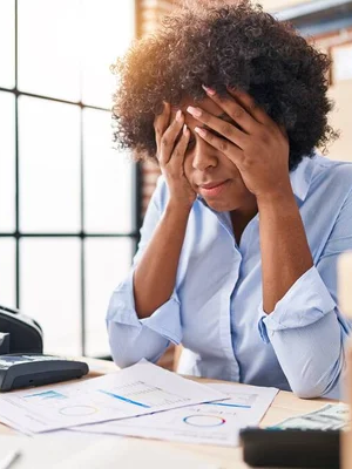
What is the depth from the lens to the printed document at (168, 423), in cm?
78.6
